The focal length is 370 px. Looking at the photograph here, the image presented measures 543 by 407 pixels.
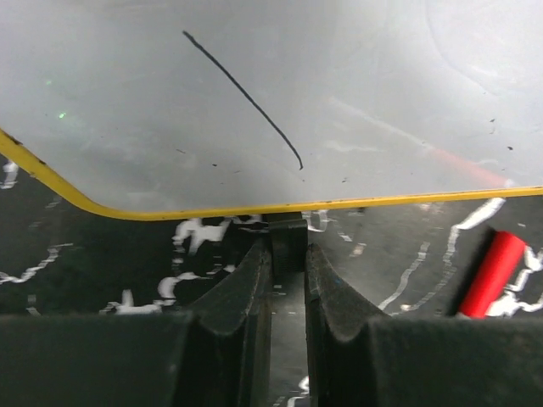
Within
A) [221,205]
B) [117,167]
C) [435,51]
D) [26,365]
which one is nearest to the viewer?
[26,365]

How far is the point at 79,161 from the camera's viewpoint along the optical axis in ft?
0.337

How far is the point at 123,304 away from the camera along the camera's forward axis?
0.163 meters

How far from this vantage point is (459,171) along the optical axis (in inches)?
4.40

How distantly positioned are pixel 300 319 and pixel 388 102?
114 millimetres

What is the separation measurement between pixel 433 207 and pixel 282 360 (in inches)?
3.89

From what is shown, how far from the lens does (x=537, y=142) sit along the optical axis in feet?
0.320

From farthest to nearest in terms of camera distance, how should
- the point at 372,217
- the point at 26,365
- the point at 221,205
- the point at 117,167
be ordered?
the point at 372,217
the point at 221,205
the point at 117,167
the point at 26,365

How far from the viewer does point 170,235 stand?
15.8 centimetres

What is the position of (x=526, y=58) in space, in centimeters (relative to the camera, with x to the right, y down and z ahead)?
(5.2, -2.9, 7.0)

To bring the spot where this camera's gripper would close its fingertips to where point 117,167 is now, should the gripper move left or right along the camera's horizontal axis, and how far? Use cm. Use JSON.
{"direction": "left", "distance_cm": 5.0}

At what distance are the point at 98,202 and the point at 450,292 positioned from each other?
153 mm

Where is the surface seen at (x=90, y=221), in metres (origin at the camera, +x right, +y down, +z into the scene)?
(-0.075, 0.008, 0.157)

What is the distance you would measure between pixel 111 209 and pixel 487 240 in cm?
15.8

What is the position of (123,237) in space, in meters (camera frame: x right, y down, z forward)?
(-0.062, 0.015, 0.158)

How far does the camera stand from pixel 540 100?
82mm

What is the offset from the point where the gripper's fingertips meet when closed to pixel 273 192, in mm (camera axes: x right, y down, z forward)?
(-6, -23, -29)

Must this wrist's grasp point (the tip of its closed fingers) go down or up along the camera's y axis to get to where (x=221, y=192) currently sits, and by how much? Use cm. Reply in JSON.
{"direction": "up", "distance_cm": 2.3}

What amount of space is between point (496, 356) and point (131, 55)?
7.4cm

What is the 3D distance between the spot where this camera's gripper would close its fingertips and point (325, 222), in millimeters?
22

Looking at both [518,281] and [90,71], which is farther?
[518,281]

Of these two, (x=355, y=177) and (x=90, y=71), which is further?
(x=355, y=177)

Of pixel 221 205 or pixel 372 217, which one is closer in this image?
pixel 221 205

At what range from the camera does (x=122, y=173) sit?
108 millimetres

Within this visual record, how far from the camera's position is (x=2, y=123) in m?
0.088

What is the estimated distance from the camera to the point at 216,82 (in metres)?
0.077

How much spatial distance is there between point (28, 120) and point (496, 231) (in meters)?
0.178
